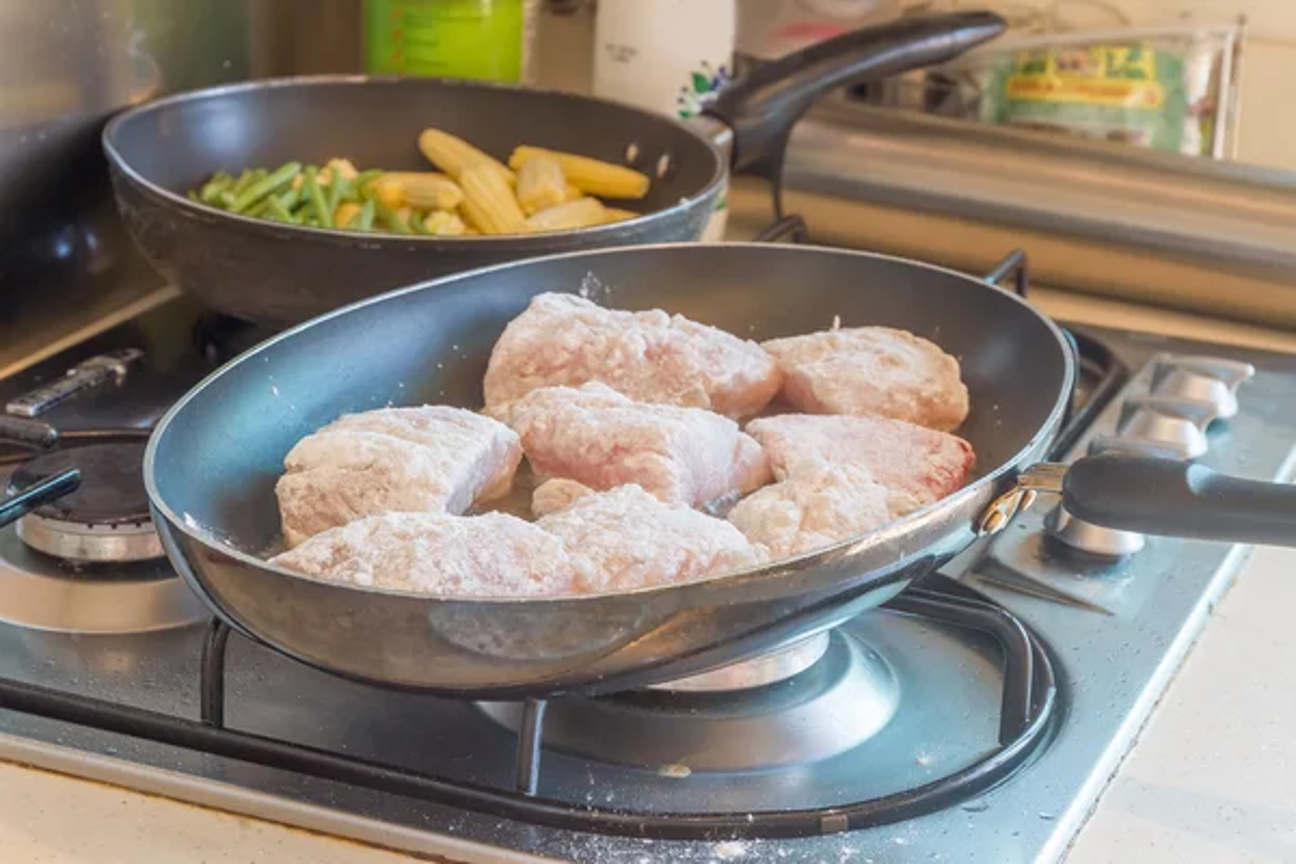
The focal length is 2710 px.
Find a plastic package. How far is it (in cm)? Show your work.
Pixel: (1115, 85)
Endpoints: (953, 78), (1232, 89)
Size in pixels = √((1232 − 953)² + (89 − 78)²) = 279 px
True size ≈ 13.8 cm
Distance from the camera = focal length × true size ÷ size in pixels = 2710 × 13.8 ÷ 279 = 134.0 cm
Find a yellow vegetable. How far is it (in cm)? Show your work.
Pixel: (588, 173)
Endpoints: (513, 152), (646, 191)
Size in pixels = √((646 − 513)² + (191 − 152)²) = 139 px
True size ≈ 6.3 cm
Distance from the camera = focal length × true size ÷ size in pixels = 2710 × 6.3 ÷ 139 = 122.8 cm
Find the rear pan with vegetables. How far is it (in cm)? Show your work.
Pixel: (474, 117)
Endpoints: (124, 214), (999, 33)
Size in pixels = √((999 − 124)² + (214 − 33)²) = 894 px
True size ≈ 40.2 cm
Distance from the camera = focal length × true size ÷ size in pixels = 2710 × 40.2 ÷ 894 = 121.9 cm
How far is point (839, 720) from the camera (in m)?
0.917
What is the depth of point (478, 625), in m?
0.801
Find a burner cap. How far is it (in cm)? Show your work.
Pixel: (96, 487)
Endpoints: (9, 478), (143, 487)
Size in pixels = √((143 − 9)² + (487 − 478)²) = 134 px
True size ≈ 4.9 cm
Distance from the camera = focal length × true size ÷ size in pixels = 2710 × 4.9 ÷ 134 = 99.1 cm
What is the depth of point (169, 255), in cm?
108.8
